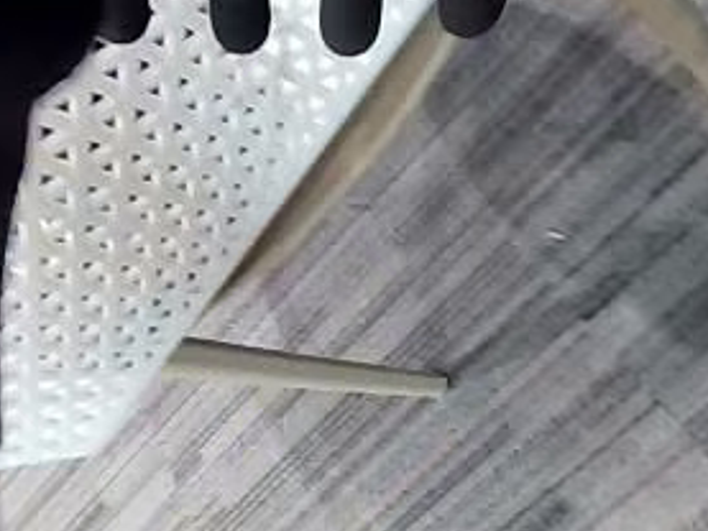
The extra depth of the point at (346, 455) over the point at (650, 340) is 13 cm.
Of the two, the point at (532, 185) and the point at (177, 465), the farther is the point at (177, 465).
Of the pair the point at (236, 6) and the point at (530, 373), the one farther out is the point at (530, 373).
